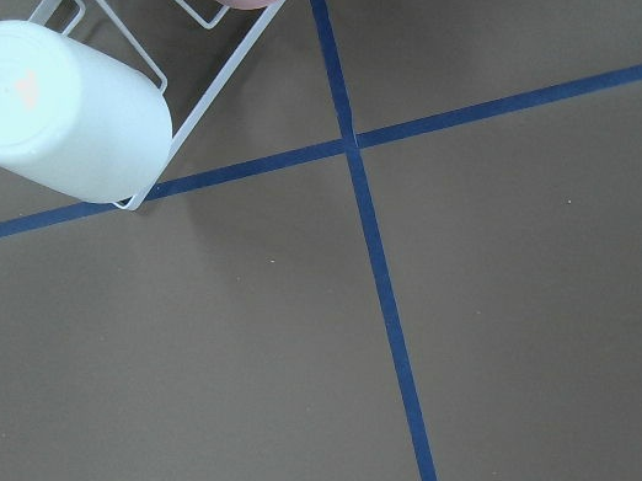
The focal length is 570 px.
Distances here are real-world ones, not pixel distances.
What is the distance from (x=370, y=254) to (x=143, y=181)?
152mm

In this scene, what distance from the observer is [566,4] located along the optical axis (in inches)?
14.38

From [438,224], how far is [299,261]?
0.093 m

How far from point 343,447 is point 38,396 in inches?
8.33

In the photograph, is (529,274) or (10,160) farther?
(529,274)

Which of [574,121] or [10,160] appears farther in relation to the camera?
[574,121]

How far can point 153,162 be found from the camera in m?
0.289

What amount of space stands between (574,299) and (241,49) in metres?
0.267

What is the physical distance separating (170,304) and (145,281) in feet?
0.076

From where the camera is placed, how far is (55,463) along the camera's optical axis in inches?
15.29

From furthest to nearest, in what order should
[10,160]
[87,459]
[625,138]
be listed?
[87,459], [625,138], [10,160]

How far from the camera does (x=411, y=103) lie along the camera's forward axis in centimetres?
37.3

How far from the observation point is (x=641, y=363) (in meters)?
0.355

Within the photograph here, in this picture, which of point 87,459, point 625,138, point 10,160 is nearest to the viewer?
point 10,160

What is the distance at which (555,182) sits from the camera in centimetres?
36.3

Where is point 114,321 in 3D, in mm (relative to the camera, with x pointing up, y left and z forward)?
(-55, 139, 387)

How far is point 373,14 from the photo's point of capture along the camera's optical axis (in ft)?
1.236

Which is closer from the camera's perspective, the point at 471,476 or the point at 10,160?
the point at 10,160

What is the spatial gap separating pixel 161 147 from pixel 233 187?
94mm

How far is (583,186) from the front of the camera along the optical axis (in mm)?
361

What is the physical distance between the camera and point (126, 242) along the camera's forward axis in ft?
1.273

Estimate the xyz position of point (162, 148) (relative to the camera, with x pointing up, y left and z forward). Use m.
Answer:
(0.047, 0.080, 0.293)

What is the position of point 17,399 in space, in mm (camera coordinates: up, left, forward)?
(-109, 209, 392)
